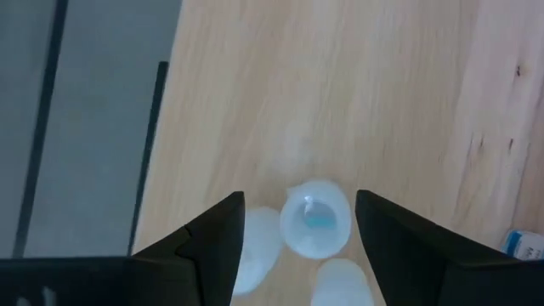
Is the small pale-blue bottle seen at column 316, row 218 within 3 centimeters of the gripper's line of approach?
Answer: Yes
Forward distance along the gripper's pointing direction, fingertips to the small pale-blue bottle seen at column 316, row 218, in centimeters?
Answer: The small pale-blue bottle seen at column 316, row 218 is 0.9 centimeters ahead.
